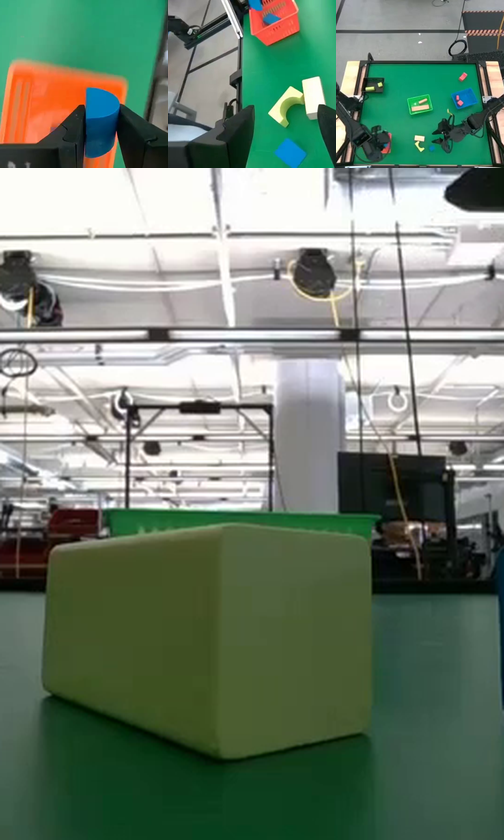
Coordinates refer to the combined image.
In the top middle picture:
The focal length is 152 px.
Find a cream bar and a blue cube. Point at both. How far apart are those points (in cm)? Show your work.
Cream bar: pixel (312, 97), depth: about 22.4 cm
Blue cube: pixel (290, 152), depth: about 21.6 cm
Gap in the image plane: about 8.5 cm
Depth gap = 22.4 - 21.6 = 0.8 cm
Total distance = sqrt(gap in the image plane^2 + depth gap^2) = sqrt(8.5^2 + 0.8^2) = 8.5 cm
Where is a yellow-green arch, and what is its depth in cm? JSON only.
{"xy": [287, 107], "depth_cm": 26.0}
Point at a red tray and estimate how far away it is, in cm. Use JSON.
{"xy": [275, 23], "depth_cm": 31.7}
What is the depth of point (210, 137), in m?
0.060
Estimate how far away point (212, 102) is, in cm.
156.7
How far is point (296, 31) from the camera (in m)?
0.345
